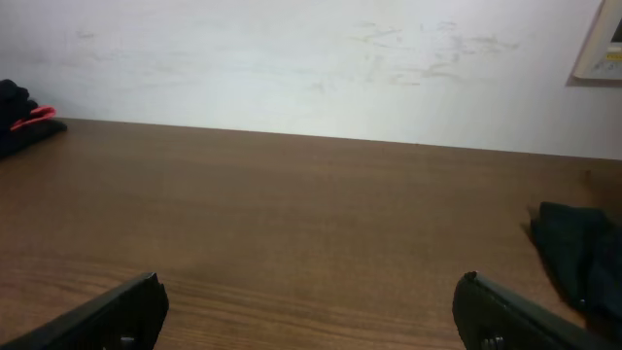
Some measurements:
Q1. Distance from the end of the fingers to the black fabric at pixel (577, 237), please.
a: 52.8 centimetres
b: 37.4 centimetres
A1. b

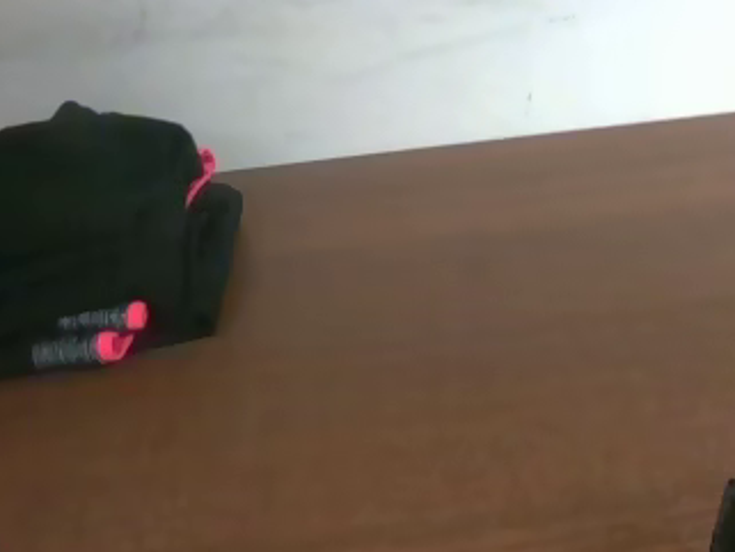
Q2. Distance from the end of the fingers to the black fabric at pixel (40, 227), please.
a: 21.5 centimetres
b: 36.9 centimetres
A2. b

